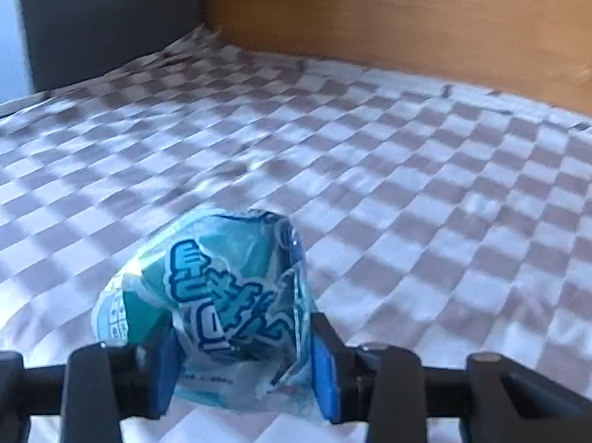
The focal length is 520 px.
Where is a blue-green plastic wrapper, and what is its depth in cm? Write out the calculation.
Location: (223, 273)
Endpoints: (202, 403), (215, 207)
Span in pixels = √((215 - 202)² + (403 - 207)²) = 196 px
Actual span ≈ 5.3 cm
Depth = focal length · actual span / span in pixels = 520 · 5.3 / 196 = 14.1 cm
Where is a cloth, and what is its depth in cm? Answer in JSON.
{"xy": [462, 220], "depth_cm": 43.8}
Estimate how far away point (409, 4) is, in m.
0.655
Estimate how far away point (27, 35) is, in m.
0.674
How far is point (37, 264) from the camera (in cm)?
39.9
